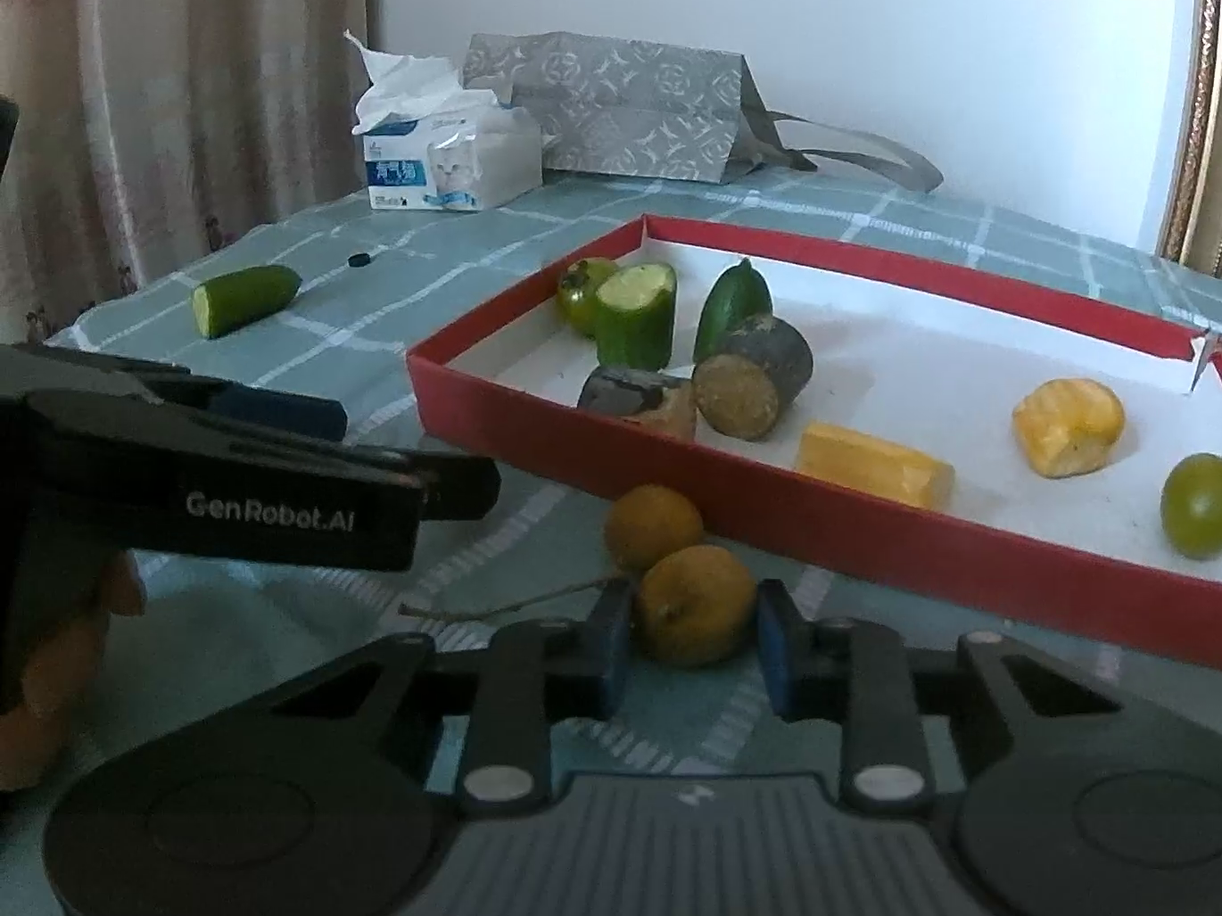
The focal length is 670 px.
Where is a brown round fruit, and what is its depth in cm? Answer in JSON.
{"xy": [696, 599], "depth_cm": 13.7}
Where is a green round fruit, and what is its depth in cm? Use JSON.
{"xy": [1206, 499], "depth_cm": 17.1}
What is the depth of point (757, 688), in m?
0.148
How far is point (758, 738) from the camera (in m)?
0.143
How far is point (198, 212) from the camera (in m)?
0.794
